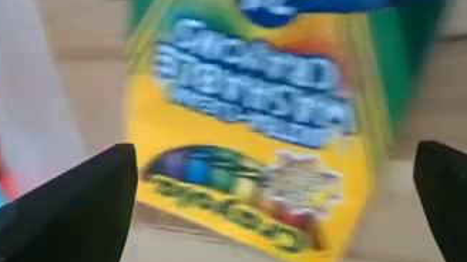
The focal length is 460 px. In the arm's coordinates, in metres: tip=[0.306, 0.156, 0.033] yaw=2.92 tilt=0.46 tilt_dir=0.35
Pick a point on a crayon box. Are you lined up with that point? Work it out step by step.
Crayon box: at (288, 59)
Going straight down, the gripper lands at: (295, 135)
Error right in the image: about -0.004 m
Error up in the image: about 0.021 m
Image right, in the arm's axes = (cos(yaw), sin(yaw)) = (cos(2.92), sin(2.92)) = (-0.976, 0.220)
Image up, in the arm's axes = (-sin(yaw), cos(yaw)) = (-0.220, -0.976)
Move = error right * image right + error up * image up = -0.004 * (-0.976, 0.220) + 0.021 * (-0.220, -0.976) = (-0.001, -0.021) m
Target = tip + move = (0.306, 0.156) + (-0.001, -0.021) = (0.305, 0.135) m
Distance to move = sqrt((-0.001)^2 + (-0.021)^2) = 0.021 m
Lined up (within 0.02 m)? 0.021 >= 0.02, so no
